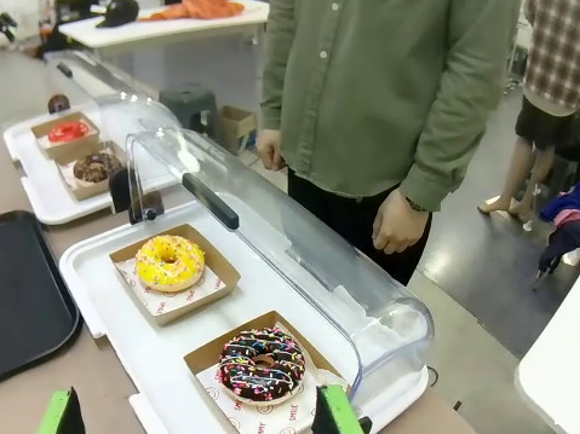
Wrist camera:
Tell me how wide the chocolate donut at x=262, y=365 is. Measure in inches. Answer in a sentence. A grasp on the chocolate donut at x=262, y=365 requires a jaw opening of about 3.7in.
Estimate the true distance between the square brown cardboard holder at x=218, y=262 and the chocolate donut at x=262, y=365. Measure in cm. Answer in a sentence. From the square brown cardboard holder at x=218, y=262 to the chocolate donut at x=262, y=365 it is 18.4cm.
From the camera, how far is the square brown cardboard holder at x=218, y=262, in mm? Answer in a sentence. Measured from the camera, the square brown cardboard holder at x=218, y=262 is 595mm away.
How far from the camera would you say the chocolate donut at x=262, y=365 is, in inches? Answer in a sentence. The distance between the lens and the chocolate donut at x=262, y=365 is 17.8in.
